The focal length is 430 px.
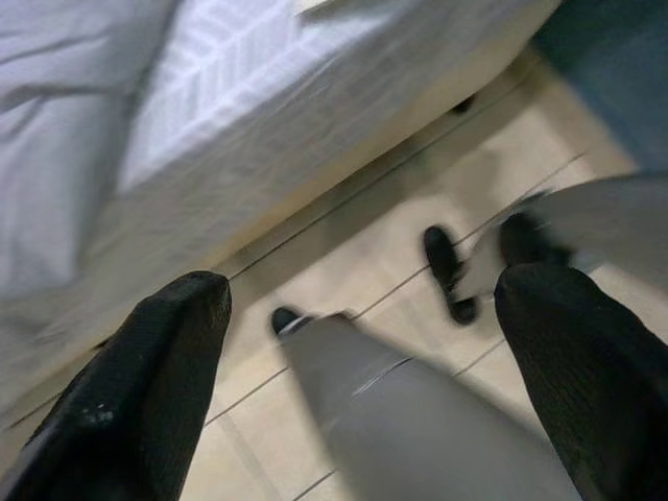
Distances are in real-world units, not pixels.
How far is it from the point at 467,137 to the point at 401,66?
42.0 cm

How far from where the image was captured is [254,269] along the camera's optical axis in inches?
28.79

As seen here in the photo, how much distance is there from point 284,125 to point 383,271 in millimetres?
398

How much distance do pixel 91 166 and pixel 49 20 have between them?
0.305ft

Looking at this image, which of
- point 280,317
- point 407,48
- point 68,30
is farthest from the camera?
point 280,317

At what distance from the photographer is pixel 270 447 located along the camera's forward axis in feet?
2.27

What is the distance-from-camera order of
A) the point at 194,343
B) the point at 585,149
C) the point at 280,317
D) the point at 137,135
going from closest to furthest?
the point at 194,343 < the point at 137,135 < the point at 280,317 < the point at 585,149

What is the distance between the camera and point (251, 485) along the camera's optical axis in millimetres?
684

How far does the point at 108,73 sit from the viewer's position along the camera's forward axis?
29.3 centimetres

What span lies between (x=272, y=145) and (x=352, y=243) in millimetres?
350

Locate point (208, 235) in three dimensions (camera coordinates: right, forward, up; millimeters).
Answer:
(-159, 514, 19)

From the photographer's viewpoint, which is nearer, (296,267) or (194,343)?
(194,343)

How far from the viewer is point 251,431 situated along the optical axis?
2.257 ft

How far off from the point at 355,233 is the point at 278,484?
1.439ft

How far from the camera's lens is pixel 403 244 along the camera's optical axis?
757 millimetres

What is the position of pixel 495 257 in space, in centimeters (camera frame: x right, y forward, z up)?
(19.0, 51.3, -0.8)

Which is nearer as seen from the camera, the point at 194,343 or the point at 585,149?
the point at 194,343

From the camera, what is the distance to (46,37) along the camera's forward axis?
26.5 centimetres

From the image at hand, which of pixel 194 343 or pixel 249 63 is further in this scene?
pixel 249 63

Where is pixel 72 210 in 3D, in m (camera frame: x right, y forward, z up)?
(-0.191, 0.299, 0.029)

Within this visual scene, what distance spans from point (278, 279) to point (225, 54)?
0.45 metres

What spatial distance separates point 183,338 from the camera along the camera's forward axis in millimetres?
71

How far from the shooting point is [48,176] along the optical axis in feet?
0.93
